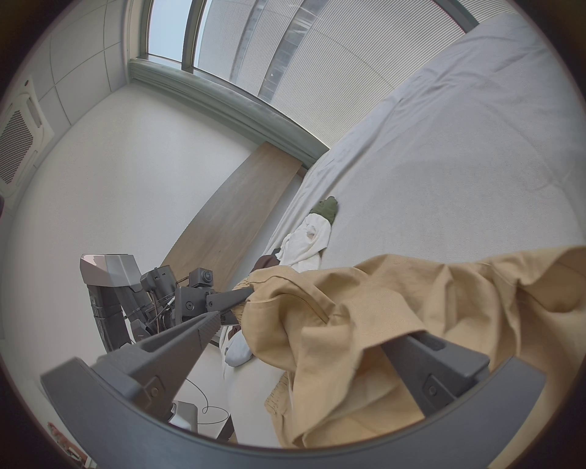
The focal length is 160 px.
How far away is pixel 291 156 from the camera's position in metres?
1.318

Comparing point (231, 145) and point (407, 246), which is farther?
point (231, 145)

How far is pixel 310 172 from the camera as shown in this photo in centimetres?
116.0

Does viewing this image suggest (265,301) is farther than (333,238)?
No

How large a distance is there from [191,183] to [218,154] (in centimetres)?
34.5

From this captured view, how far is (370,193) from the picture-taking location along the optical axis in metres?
0.313

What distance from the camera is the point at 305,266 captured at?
0.343m

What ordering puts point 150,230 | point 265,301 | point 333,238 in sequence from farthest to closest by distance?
1. point 150,230
2. point 333,238
3. point 265,301

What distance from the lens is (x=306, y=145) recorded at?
1.165 meters

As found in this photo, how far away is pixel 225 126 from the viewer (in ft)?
4.048

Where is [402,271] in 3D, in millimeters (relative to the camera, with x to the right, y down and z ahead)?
(112, 37, 137)

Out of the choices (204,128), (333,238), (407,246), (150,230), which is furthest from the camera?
(204,128)

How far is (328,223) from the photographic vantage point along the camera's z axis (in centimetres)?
38.5

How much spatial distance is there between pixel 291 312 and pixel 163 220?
108.7cm

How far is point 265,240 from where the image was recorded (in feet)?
3.524

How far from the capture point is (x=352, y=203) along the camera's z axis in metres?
0.361

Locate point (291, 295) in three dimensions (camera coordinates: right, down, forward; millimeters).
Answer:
(-1, 61, 154)

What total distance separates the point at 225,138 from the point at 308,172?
0.797m

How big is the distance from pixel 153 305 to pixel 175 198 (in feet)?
3.214

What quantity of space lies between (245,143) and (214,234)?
904 millimetres

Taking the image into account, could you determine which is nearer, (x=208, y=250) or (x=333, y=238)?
(x=333, y=238)

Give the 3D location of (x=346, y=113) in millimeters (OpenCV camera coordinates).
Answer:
(397, -881, 945)

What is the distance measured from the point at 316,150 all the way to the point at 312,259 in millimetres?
1128
